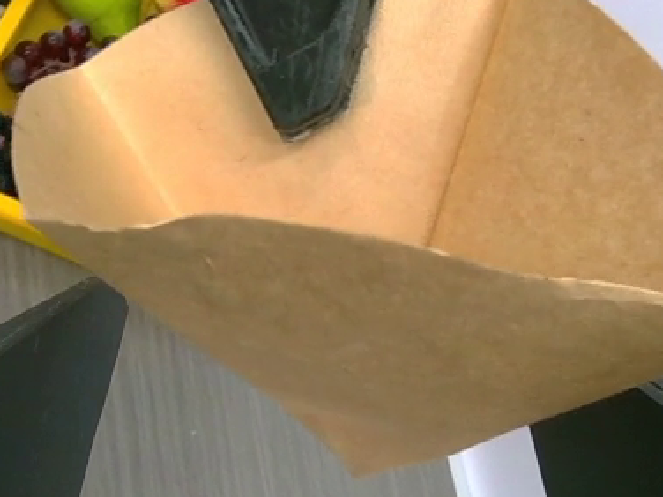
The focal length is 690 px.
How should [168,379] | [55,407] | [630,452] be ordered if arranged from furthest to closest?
[168,379], [55,407], [630,452]

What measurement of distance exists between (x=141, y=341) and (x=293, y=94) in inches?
17.19

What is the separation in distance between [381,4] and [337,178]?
0.110ft

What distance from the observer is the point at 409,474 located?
2.098 ft

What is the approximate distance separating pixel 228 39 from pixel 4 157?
1.277ft

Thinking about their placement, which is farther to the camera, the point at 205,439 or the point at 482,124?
the point at 205,439

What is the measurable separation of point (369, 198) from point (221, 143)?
1.23 inches

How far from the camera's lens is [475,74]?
4.93 inches

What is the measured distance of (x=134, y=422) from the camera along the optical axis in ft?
1.646

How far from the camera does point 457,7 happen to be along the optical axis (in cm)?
12.3

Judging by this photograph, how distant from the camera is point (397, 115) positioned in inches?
5.11

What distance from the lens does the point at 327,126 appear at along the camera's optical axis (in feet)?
0.434

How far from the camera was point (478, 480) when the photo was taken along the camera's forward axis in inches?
26.82

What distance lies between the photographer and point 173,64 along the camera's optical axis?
0.135m

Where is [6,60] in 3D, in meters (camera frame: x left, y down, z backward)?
(0.236, -0.136, -0.491)

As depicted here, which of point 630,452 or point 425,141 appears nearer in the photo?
point 630,452

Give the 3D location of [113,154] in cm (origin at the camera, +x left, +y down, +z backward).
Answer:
(4.2, -1.8, -13.2)
